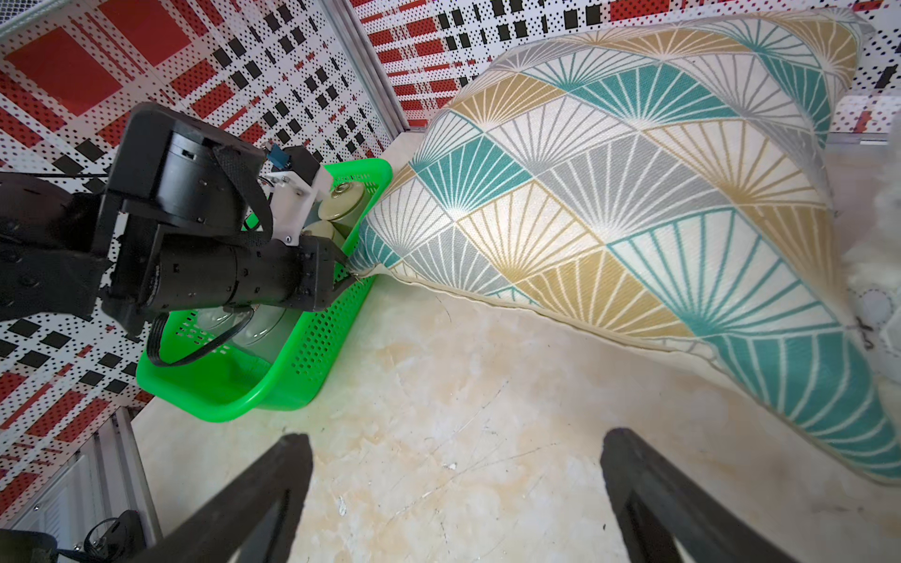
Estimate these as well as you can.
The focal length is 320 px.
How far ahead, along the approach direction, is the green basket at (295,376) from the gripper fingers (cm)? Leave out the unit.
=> 19.9
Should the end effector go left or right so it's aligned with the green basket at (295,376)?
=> left
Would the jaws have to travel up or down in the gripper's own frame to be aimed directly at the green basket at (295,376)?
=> down
